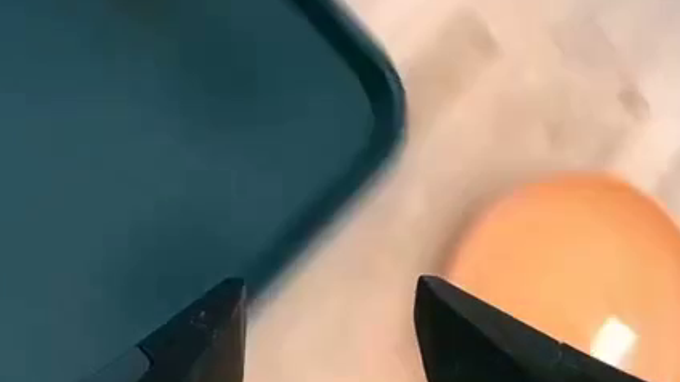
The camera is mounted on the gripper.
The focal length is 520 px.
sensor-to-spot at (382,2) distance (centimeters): 42
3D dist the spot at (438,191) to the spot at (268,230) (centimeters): 14
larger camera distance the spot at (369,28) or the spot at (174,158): spot at (369,28)
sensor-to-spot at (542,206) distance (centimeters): 44
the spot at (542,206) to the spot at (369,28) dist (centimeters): 20
